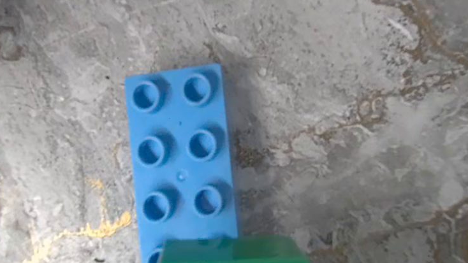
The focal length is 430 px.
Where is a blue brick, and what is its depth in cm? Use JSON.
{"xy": [176, 100], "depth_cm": 13.4}
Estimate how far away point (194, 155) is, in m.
0.132
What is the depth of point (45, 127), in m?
0.156
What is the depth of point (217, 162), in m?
0.133
